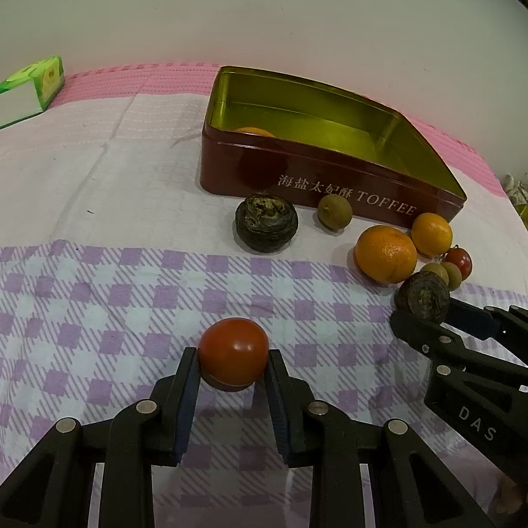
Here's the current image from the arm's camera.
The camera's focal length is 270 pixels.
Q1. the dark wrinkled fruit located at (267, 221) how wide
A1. approximately 3.7 cm

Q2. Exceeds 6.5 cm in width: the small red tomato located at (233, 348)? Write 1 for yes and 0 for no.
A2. 0

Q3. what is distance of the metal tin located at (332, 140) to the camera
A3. approximately 25.0 cm

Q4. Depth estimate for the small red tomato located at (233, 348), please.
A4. approximately 10.6 cm

